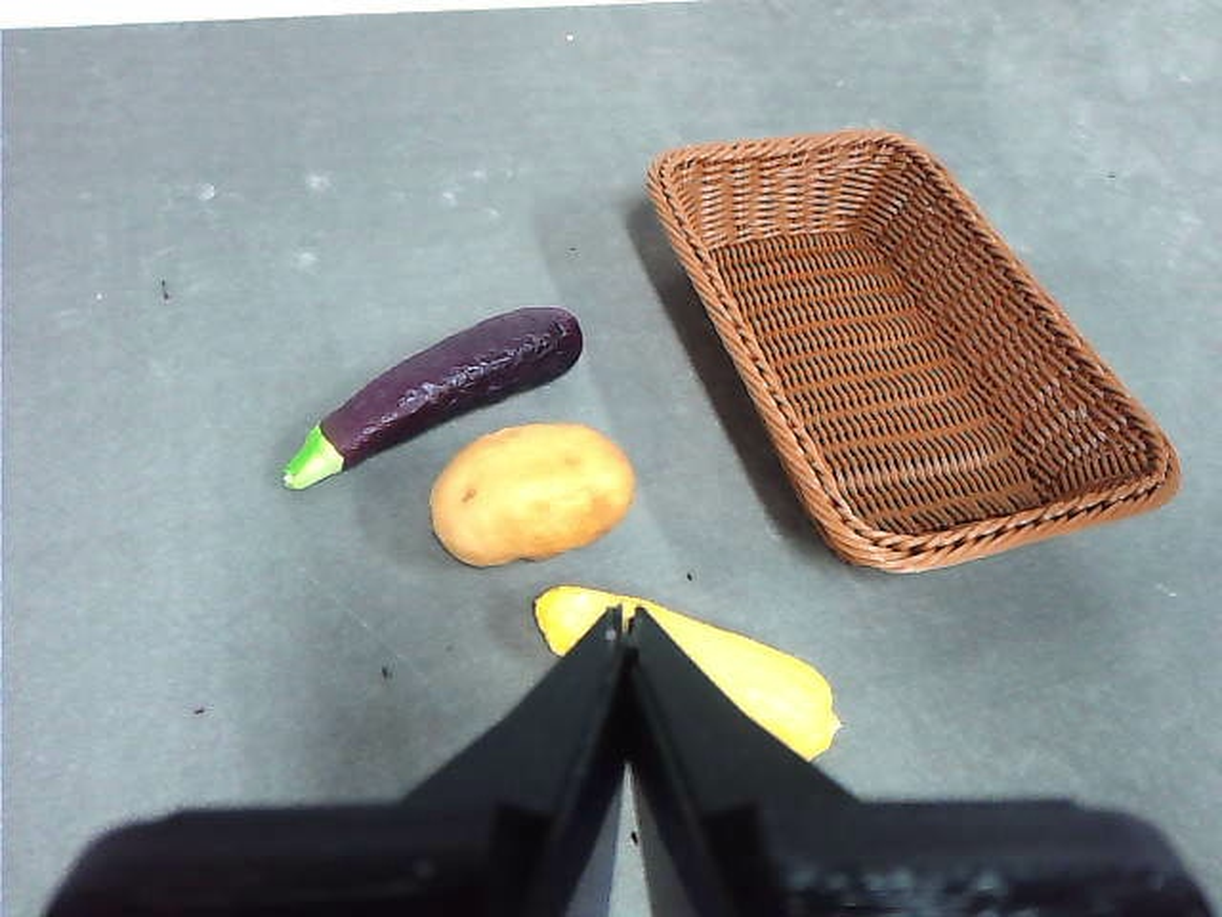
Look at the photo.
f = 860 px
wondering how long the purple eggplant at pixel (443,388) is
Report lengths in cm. My estimate is 15.8 centimetres.
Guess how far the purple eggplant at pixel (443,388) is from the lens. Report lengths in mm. It's roughly 435 millimetres from the lens.
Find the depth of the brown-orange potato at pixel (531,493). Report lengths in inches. 14.9 inches.
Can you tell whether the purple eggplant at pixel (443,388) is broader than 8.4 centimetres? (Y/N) N
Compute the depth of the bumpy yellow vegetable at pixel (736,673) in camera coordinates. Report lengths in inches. 13.8 inches or so.
